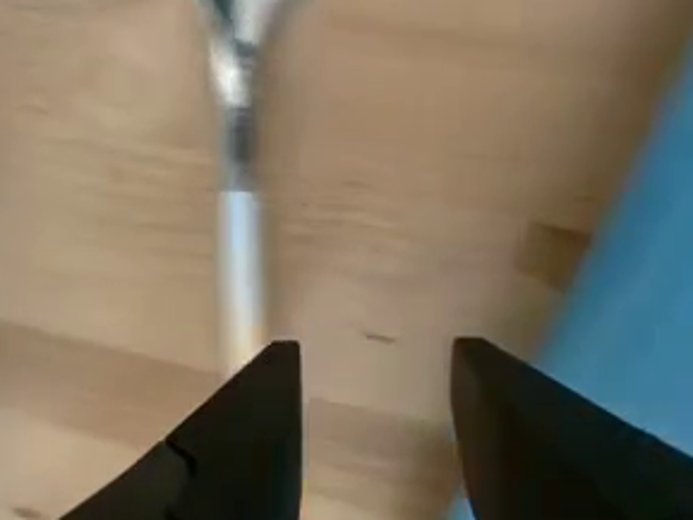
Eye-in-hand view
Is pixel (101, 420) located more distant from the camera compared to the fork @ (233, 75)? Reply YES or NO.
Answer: YES
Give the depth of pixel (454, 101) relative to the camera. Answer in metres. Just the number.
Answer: 0.136
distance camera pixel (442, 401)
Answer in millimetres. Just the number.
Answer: 159
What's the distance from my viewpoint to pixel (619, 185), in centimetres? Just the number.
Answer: 13.6
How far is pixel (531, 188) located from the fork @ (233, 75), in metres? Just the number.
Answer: 0.056
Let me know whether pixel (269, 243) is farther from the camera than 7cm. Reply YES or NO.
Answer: YES
